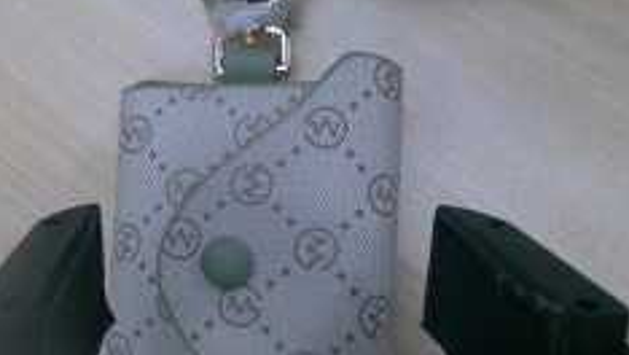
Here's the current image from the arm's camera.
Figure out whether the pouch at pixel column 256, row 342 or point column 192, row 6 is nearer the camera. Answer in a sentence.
Pretty sure it's the pouch at pixel column 256, row 342.
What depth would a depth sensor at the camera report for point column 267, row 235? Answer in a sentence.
I'd say 4.5 inches.
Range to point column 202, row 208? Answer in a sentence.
The camera is 4.6 inches from point column 202, row 208.
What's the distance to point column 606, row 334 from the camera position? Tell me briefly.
Around 2.8 inches.
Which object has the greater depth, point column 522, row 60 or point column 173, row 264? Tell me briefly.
Farther: point column 522, row 60
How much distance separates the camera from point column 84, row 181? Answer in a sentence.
I'd say 5.8 inches.
